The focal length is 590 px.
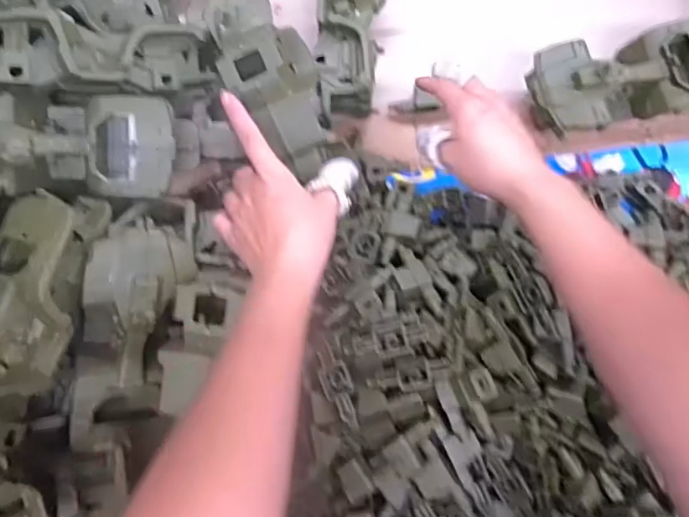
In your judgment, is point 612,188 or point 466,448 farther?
point 612,188

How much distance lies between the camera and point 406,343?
0.439 m

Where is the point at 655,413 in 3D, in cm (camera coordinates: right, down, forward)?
(15.4, 7.4, 31.8)

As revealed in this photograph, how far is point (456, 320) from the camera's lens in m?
0.451

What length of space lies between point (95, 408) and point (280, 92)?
268mm

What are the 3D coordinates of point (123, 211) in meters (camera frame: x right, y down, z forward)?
(-0.177, -0.040, 0.468)

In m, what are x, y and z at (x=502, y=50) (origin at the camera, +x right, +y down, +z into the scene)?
(0.163, -0.218, 0.596)

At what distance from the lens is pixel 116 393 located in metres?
0.449

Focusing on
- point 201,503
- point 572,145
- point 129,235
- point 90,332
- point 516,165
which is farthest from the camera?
point 572,145

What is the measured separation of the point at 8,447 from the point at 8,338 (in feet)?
0.226

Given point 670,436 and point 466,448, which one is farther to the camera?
point 466,448

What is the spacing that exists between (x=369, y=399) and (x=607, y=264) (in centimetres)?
19.5

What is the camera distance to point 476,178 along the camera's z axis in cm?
40.5

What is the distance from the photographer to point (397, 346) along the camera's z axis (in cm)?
44.3

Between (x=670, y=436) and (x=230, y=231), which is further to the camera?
(x=230, y=231)

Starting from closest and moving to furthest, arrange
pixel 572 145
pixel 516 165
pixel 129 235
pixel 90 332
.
1. pixel 516 165
2. pixel 129 235
3. pixel 90 332
4. pixel 572 145

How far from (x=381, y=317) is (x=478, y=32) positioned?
0.336m

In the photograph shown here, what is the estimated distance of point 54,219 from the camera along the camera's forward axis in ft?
1.314

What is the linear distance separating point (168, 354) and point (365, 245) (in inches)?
6.68

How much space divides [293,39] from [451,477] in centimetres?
35.4

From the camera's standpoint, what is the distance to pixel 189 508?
0.290m

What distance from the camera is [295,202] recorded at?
0.401 meters

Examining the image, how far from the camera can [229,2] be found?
1.714ft
